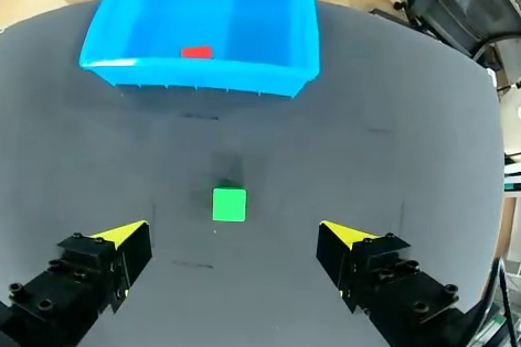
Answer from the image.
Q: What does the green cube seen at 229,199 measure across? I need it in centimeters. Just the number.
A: 2.8
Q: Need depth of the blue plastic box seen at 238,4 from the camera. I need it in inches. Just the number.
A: 10.2
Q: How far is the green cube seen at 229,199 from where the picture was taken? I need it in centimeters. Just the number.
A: 20.2
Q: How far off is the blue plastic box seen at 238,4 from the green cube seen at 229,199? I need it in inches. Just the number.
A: 9.2
